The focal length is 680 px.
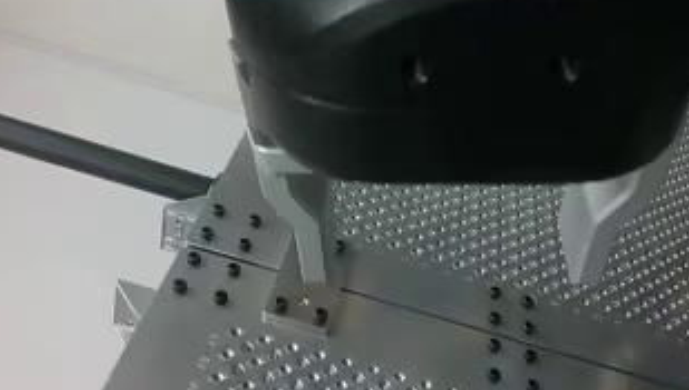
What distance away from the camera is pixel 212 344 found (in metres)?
0.465

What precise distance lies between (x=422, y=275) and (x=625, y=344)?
0.185 m

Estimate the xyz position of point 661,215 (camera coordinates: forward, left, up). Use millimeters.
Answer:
(732, -353, -22)

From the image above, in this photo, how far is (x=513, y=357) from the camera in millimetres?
518

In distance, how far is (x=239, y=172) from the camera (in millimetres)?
611

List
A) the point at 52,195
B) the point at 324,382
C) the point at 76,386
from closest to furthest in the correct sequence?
1. the point at 324,382
2. the point at 76,386
3. the point at 52,195

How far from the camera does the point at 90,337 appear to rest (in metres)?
1.421

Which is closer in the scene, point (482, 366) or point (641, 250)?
point (482, 366)

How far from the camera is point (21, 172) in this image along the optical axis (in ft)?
5.632

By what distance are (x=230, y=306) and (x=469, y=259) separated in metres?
0.220

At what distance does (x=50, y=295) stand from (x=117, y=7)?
2.439 feet

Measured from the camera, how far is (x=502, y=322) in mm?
545

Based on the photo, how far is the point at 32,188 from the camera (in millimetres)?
1684

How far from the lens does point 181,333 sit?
0.466 meters

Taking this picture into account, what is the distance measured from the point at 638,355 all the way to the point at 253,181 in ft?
1.197

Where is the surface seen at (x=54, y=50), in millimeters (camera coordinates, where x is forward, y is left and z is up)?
(1889, 759, 379)

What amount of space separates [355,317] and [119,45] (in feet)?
5.019

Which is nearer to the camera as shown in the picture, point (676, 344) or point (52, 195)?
point (676, 344)

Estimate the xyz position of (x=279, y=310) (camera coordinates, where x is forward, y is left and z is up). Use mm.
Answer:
(493, 47, -84)

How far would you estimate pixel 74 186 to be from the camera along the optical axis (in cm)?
172.0

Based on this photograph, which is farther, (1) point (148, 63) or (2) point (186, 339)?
(1) point (148, 63)

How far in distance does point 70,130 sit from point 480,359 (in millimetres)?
1429

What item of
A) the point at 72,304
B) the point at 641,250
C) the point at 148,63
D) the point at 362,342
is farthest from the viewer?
the point at 148,63
